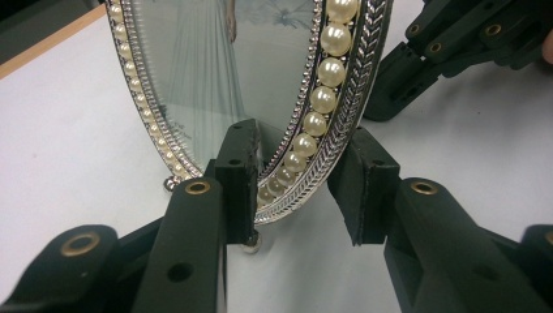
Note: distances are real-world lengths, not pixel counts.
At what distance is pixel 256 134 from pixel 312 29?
0.042m

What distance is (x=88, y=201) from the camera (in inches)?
6.73

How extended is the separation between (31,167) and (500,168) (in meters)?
0.290

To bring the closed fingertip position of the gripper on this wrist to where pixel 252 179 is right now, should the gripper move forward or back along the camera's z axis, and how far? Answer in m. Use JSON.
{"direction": "back", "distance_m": 0.020}

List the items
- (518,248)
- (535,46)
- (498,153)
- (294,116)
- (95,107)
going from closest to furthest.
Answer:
(518,248)
(294,116)
(535,46)
(498,153)
(95,107)

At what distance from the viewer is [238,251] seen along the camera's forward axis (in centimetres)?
13.7

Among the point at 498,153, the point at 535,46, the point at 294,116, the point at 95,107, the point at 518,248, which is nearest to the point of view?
the point at 518,248

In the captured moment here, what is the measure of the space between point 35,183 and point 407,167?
0.234 metres

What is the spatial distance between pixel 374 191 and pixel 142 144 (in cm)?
16.8

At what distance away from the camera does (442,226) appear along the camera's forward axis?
61 millimetres

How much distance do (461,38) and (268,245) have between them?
0.129 m

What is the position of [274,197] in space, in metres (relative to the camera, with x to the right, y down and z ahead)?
(-0.001, 0.015, 0.101)

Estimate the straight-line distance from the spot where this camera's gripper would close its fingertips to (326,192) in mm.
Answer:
51

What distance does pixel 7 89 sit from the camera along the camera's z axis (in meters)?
0.273

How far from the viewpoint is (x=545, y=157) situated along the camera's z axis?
140mm

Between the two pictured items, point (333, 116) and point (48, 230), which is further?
point (48, 230)

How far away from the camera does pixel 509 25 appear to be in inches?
4.51

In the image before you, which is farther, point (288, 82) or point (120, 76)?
point (120, 76)

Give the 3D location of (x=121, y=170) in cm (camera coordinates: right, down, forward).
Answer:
(-10.0, 0.9, 18.2)

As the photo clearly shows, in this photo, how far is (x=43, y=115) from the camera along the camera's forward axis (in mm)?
236

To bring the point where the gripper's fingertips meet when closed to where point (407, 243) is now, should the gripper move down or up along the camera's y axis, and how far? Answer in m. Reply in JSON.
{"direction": "down", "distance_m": 0.026}

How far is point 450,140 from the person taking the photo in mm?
155

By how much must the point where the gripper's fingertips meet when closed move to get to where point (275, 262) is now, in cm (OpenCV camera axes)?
(-0.5, 5.4, 2.3)

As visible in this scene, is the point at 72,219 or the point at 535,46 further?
the point at 72,219

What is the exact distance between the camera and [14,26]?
53.70 inches

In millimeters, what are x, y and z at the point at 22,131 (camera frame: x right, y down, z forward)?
(-205, -21, 227)

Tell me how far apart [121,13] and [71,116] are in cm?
14.0
